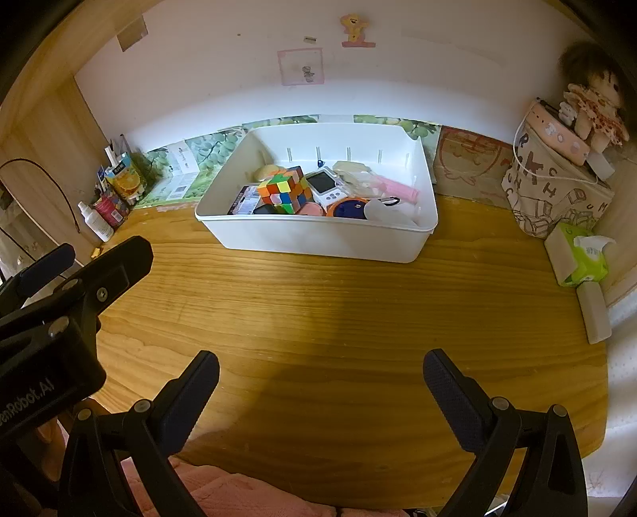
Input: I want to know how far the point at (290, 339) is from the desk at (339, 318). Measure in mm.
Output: 64 millimeters
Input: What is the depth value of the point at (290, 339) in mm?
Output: 292 millimeters
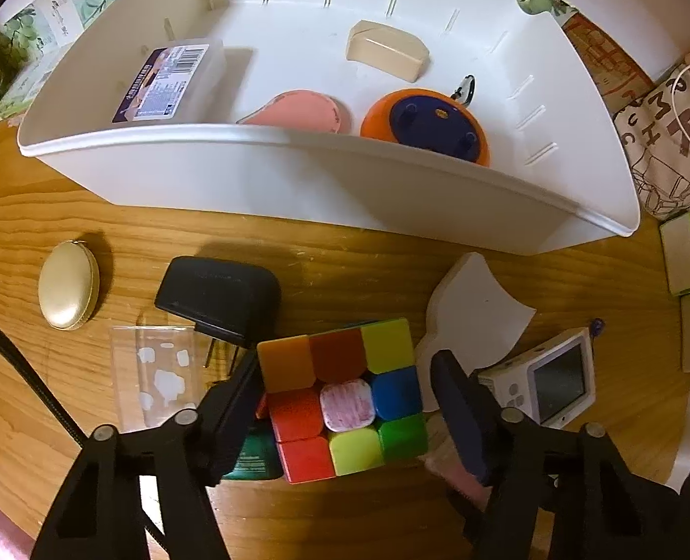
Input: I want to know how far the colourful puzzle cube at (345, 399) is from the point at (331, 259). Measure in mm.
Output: 83 millimeters
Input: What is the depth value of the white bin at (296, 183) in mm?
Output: 113 millimeters
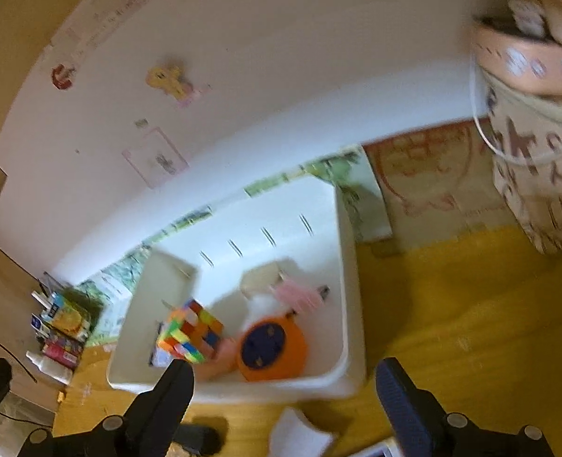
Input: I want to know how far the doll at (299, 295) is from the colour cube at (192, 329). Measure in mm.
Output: 130 millimeters
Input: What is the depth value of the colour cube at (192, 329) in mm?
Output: 309 millimeters
